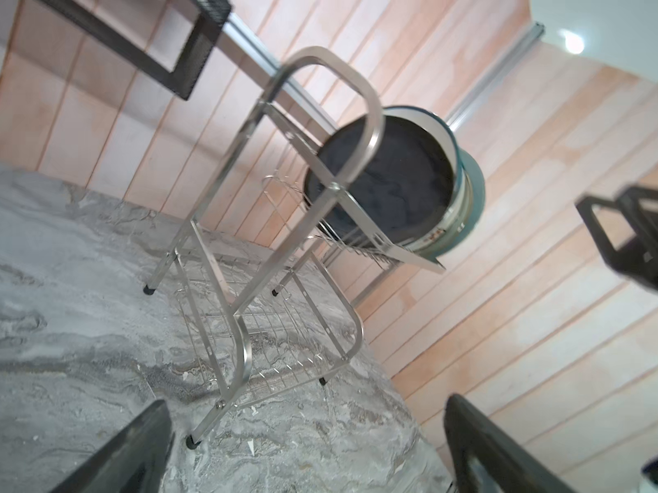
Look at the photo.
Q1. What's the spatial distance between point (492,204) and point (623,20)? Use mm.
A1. 436

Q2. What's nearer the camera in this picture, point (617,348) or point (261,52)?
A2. point (261,52)

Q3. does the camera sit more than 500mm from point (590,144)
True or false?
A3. True.

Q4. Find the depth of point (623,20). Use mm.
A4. 695

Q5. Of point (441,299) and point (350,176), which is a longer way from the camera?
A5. point (441,299)

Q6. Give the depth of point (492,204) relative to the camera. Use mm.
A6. 857

